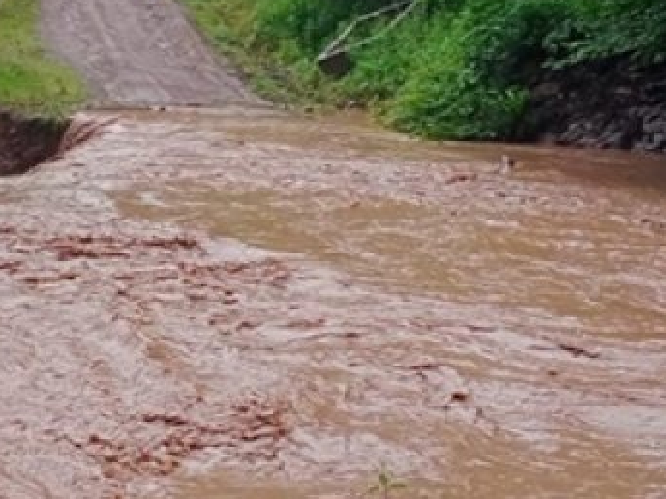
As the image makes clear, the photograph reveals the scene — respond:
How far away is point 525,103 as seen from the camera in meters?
20.0

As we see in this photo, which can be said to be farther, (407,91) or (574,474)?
(407,91)

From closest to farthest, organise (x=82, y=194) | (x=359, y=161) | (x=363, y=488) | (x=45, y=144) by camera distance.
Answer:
1. (x=363, y=488)
2. (x=82, y=194)
3. (x=359, y=161)
4. (x=45, y=144)

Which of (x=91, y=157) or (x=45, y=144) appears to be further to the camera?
(x=45, y=144)

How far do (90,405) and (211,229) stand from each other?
4.88 meters

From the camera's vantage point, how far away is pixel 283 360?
26.8 ft

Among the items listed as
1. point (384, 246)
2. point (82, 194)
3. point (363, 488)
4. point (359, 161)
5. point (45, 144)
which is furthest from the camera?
point (45, 144)

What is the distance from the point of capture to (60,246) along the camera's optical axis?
37.5ft

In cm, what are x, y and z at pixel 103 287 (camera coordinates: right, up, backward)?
(-154, -25, -992)

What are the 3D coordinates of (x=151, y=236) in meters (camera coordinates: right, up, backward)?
(-1.44, 0.10, -11.78)

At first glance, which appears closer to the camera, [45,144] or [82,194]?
[82,194]

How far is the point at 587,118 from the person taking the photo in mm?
19510

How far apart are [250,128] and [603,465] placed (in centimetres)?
1391

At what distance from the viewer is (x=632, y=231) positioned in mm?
12272

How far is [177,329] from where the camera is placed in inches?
349

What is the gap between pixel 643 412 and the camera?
727 cm

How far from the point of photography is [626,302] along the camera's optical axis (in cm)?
966

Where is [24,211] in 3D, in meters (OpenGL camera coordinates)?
(-2.77, 0.34, -13.20)

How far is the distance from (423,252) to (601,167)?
591cm

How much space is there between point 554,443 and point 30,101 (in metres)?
16.6

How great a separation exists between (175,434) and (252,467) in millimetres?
605

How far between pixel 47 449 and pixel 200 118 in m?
14.8

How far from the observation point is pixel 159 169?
15.8 m
